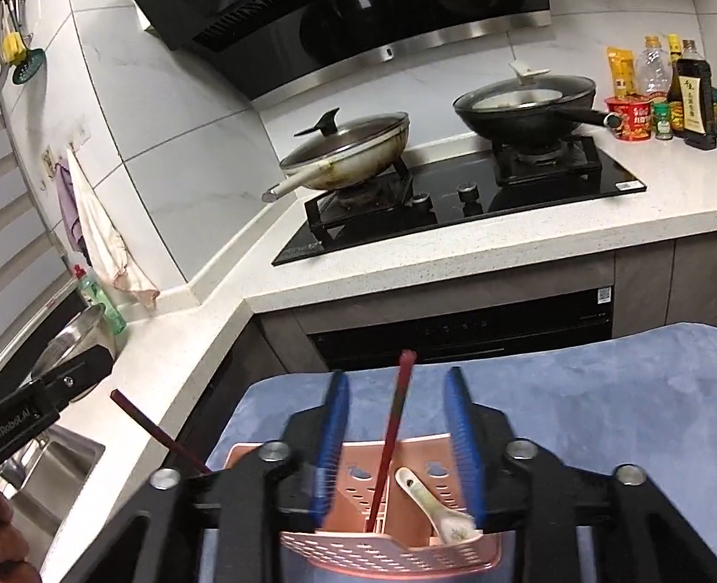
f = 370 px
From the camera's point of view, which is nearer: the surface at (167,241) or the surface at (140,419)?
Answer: the surface at (140,419)
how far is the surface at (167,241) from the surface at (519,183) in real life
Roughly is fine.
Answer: about 29 inches
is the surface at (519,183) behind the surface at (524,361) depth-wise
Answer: yep
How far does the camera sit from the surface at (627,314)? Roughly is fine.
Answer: about 21 inches
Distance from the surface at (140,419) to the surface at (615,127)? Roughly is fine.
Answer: about 23 inches
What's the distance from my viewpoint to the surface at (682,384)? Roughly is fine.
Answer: about 10 inches
